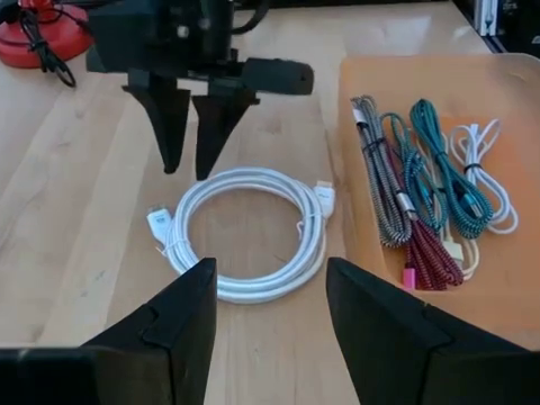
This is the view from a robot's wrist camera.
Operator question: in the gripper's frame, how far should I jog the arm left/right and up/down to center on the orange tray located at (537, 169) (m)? Right by 0.275 m, down by 0.028 m.
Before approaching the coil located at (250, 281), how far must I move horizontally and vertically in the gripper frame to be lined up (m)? Right by 0.001 m, down by 0.094 m.
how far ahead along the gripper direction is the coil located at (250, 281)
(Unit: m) 0.146 m.
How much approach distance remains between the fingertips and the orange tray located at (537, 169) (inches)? 9.4 in.
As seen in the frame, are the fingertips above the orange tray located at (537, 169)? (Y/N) N.
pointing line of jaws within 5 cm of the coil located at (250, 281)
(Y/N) N.
